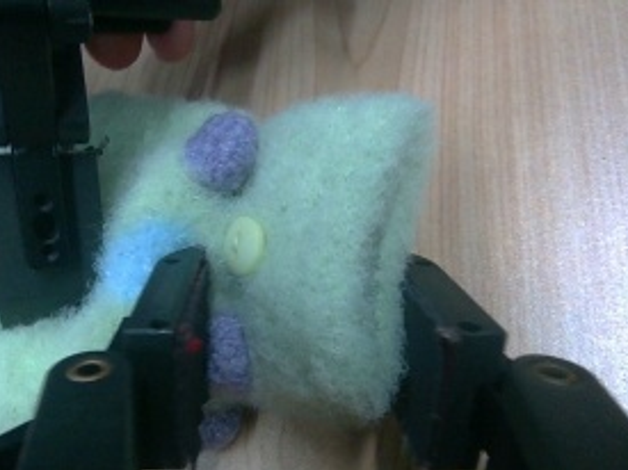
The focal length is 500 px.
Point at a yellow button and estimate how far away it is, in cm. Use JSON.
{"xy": [243, 242], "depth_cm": 9.0}
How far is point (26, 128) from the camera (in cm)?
7.6
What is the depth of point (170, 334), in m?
0.068
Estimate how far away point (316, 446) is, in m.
0.105
